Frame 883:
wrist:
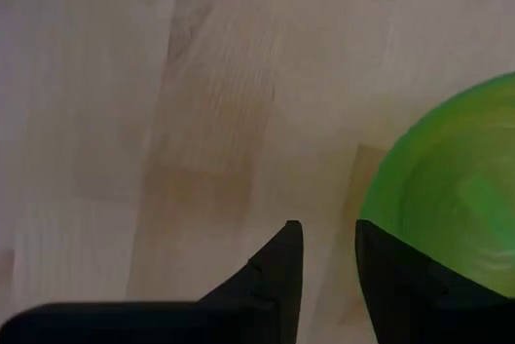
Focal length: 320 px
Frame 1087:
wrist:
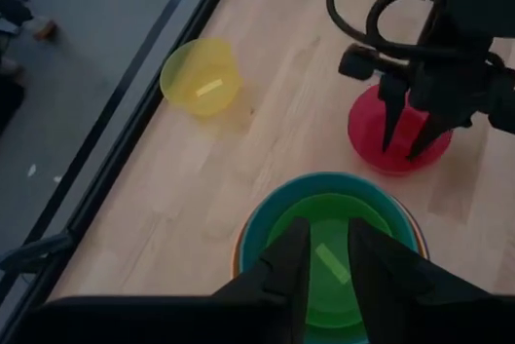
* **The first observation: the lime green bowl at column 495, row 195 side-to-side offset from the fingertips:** 8.1 cm right
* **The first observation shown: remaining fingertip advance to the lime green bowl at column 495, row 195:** 4.0 cm
